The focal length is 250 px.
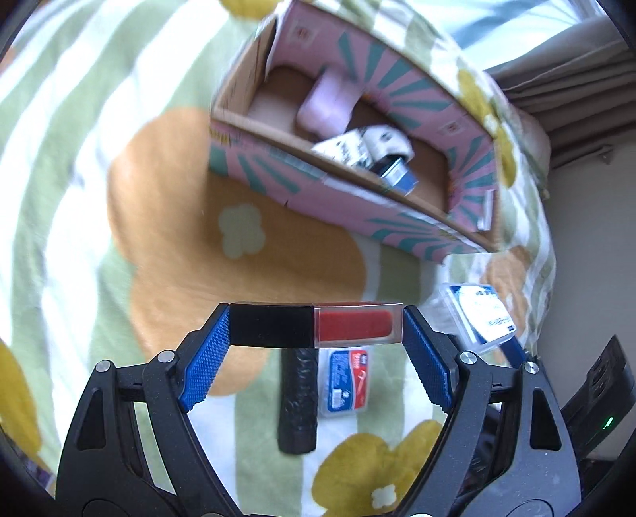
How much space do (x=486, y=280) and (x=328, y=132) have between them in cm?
39.2

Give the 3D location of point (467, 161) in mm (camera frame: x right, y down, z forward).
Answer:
(220, -121, 299)

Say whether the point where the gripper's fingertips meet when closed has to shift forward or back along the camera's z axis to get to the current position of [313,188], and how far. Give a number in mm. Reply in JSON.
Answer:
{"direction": "forward", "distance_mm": 58}

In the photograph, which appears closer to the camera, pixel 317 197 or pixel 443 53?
pixel 317 197

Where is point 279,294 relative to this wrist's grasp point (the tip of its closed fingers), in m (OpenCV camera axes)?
(-0.035, 0.012, 0.088)

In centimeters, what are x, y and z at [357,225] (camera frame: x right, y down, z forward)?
(4.0, -1.9, 24.6)

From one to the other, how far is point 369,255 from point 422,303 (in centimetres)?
10.8

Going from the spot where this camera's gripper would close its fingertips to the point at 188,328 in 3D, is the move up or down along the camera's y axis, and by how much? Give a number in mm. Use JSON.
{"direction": "down", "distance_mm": 35}

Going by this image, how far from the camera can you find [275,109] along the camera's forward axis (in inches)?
8.97

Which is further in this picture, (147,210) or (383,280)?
(383,280)

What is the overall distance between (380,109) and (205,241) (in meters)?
0.263

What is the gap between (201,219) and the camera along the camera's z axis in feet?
0.637

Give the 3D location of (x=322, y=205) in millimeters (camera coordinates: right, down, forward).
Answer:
(3, -34, 214)

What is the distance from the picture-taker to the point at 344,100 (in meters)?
0.232

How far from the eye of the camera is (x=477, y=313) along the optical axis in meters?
0.140

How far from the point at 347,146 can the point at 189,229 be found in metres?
0.176

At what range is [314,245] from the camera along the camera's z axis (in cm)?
24.1

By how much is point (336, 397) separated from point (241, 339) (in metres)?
0.157

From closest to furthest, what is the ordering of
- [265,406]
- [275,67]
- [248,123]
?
1. [248,123]
2. [265,406]
3. [275,67]

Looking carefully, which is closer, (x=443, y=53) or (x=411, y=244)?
(x=411, y=244)

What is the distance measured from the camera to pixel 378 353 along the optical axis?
26.0 cm

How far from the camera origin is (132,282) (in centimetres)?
15.6

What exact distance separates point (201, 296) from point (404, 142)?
0.270m

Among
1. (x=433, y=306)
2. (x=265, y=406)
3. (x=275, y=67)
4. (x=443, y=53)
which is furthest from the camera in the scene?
(x=443, y=53)

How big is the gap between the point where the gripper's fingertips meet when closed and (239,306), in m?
0.044

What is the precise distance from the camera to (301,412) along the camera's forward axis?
7.44 inches

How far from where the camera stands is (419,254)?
0.960 feet
